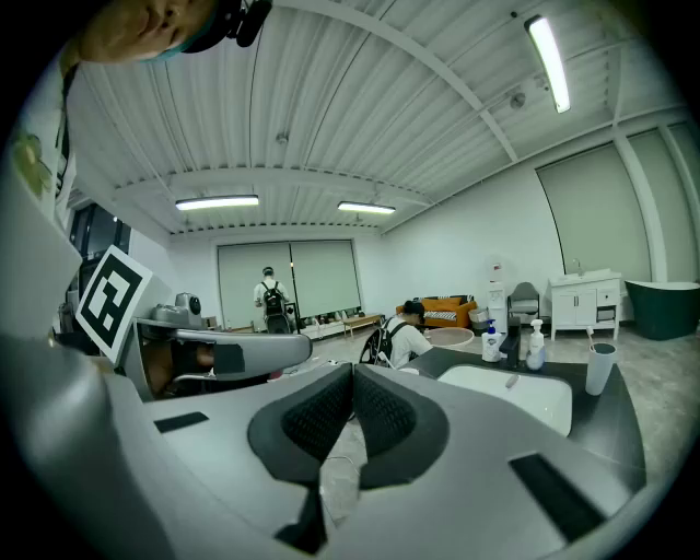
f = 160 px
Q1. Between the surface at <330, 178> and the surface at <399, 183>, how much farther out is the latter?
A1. 1.6 ft

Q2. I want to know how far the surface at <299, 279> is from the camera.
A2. 13.2 ft

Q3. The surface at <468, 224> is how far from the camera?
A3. 9.2 ft

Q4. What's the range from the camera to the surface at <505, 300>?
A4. 7.1 ft

